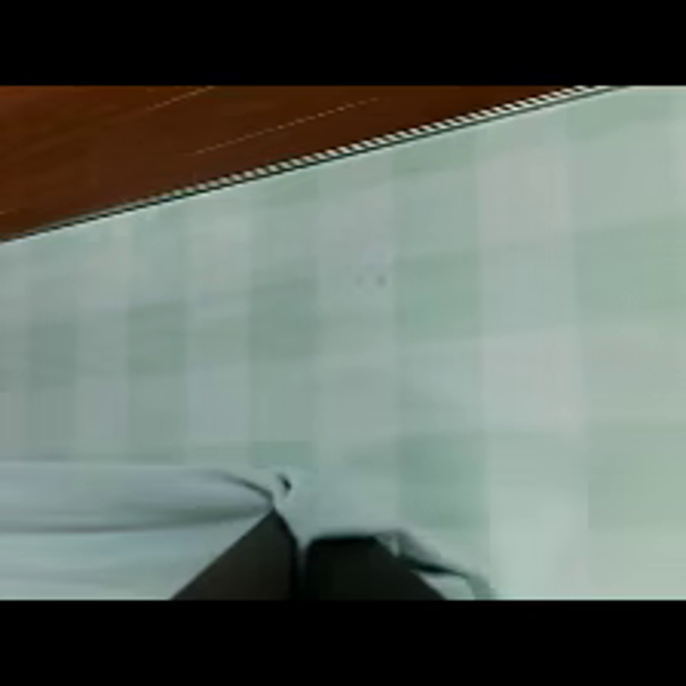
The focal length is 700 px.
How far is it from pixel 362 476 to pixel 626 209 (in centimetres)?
16.0

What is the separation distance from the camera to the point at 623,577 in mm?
271

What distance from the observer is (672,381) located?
0.27 meters

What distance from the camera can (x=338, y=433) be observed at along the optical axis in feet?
1.09

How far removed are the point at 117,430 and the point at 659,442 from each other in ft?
0.89

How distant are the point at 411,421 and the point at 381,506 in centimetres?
4.1

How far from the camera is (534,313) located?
301mm

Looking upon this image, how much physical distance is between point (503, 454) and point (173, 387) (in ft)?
0.58

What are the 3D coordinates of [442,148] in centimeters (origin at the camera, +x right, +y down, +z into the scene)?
(6.8, -10.9, 33.0)

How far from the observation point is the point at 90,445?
403 millimetres

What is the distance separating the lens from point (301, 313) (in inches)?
13.97

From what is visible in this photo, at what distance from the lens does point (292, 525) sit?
0.578 feet

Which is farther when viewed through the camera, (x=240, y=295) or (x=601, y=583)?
(x=240, y=295)

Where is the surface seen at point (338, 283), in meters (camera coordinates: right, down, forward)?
(0.020, -0.049, 0.348)

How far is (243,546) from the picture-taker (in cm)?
15.7

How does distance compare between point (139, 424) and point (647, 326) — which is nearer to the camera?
point (647, 326)

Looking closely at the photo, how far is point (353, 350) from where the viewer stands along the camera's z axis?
33.6 cm

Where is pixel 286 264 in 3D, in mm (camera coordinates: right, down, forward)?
(-6, -60, 360)

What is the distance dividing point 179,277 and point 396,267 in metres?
0.13

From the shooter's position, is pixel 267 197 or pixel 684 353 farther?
pixel 267 197

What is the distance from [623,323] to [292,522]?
7.17 inches
